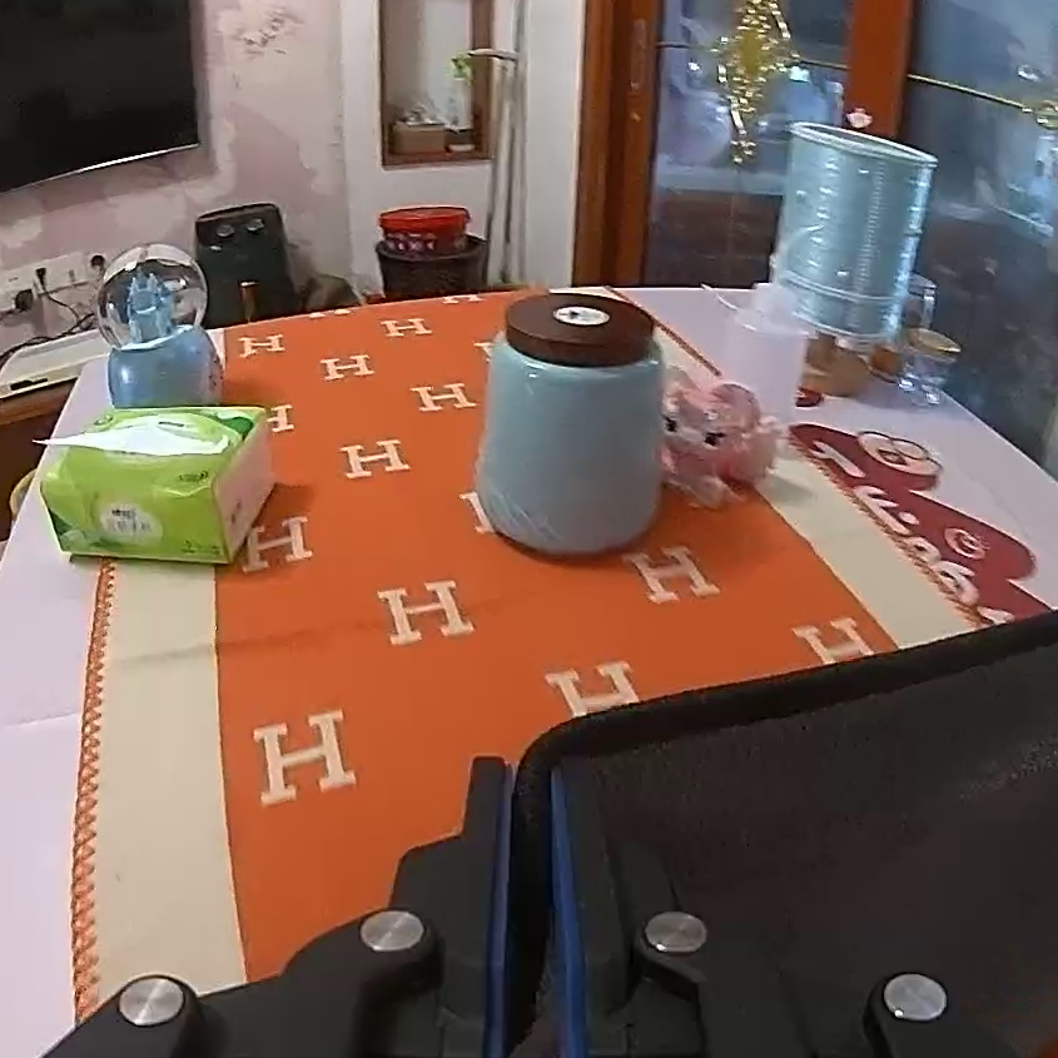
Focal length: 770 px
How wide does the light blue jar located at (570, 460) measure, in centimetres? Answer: Approx. 10.4 centimetres
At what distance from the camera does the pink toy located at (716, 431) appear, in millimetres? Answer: Approx. 502 millimetres
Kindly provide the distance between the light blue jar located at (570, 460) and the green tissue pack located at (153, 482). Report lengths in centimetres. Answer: Approx. 25.2 centimetres
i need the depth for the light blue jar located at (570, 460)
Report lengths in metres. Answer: Approx. 0.432 metres
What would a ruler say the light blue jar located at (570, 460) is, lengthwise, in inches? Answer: Approx. 6.3 inches
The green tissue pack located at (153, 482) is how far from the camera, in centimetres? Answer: Approx. 43.2 centimetres
